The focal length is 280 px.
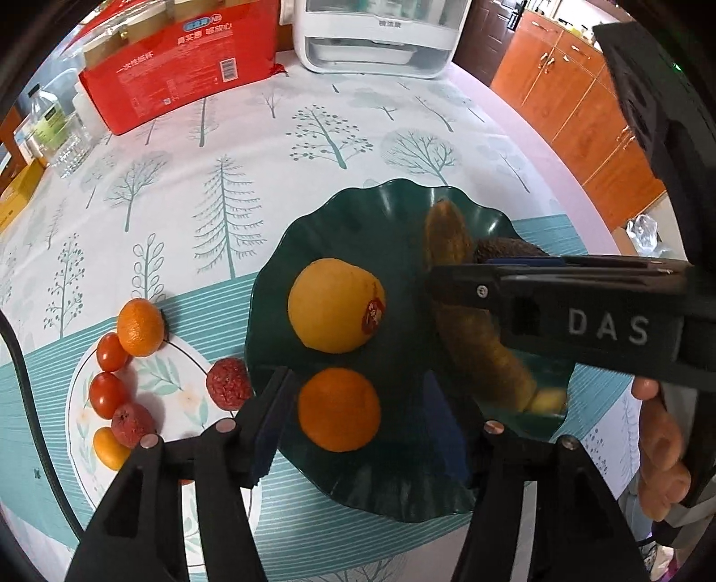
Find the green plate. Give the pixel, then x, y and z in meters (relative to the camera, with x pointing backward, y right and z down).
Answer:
(394,502), at (-0.129, 0.022, 0.116)

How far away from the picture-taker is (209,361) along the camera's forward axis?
0.168 metres

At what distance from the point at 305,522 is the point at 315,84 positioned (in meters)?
0.489

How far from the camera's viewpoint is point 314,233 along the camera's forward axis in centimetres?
18.5

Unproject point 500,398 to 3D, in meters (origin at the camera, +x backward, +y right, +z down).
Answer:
(-0.151, 0.092, 0.060)

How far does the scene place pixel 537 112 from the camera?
118.4 cm

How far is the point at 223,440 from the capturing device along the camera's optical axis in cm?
6.7

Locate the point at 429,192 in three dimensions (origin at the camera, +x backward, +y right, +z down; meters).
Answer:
(-0.206, 0.060, -0.090)

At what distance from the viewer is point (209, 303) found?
18.2cm

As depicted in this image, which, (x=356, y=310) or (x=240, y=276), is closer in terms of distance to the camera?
(x=356, y=310)

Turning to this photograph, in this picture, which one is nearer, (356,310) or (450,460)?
(450,460)

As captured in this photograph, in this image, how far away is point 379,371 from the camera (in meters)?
0.172

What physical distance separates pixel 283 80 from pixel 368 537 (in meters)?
0.534

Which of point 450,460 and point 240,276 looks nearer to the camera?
point 450,460

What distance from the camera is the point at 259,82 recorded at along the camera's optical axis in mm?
299

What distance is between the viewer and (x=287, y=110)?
0.886 ft

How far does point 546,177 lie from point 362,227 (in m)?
0.304

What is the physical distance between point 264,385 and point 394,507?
0.344 feet
